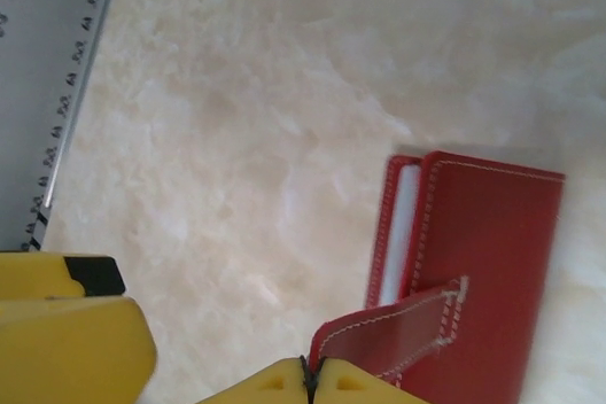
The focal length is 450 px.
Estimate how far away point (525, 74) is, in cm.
19.6
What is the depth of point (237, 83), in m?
0.29
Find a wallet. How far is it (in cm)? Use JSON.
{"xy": [443, 327], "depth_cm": 15.1}
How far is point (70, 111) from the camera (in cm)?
42.6
